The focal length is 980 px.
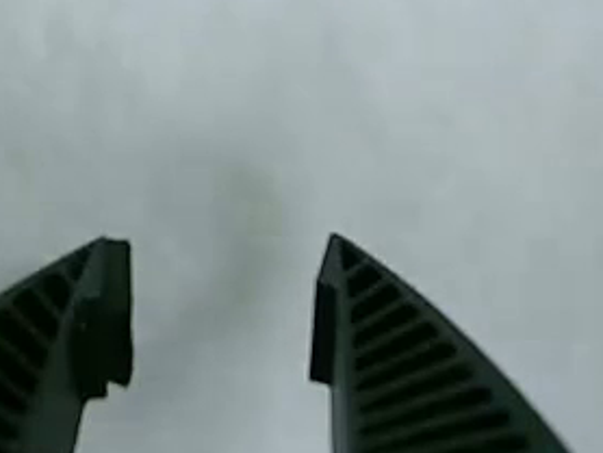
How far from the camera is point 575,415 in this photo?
14.5 cm

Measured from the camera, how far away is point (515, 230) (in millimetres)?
143

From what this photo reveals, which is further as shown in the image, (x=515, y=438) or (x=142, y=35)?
(x=142, y=35)

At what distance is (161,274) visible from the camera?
0.15 meters

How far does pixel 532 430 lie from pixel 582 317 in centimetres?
5.3

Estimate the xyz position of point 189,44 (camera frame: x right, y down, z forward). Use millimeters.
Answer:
(-16, -27, 142)

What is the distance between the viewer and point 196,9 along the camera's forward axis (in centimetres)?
14.1

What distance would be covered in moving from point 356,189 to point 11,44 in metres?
0.06

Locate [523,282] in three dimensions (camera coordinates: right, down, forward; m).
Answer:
(0.031, 0.008, 0.144)

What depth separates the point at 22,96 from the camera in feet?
0.47

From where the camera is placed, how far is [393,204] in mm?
143

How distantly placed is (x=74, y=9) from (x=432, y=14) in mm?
52

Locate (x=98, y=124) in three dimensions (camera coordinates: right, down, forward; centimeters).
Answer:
(-3.0, -1.5, 14.3)

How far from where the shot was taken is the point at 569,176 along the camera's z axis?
143 mm

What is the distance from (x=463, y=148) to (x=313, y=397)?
0.137 feet

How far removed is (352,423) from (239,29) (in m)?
0.07

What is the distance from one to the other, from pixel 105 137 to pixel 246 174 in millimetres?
22

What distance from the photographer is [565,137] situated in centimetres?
14.3

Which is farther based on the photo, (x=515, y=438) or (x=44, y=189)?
(x=44, y=189)

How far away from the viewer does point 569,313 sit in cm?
14.4
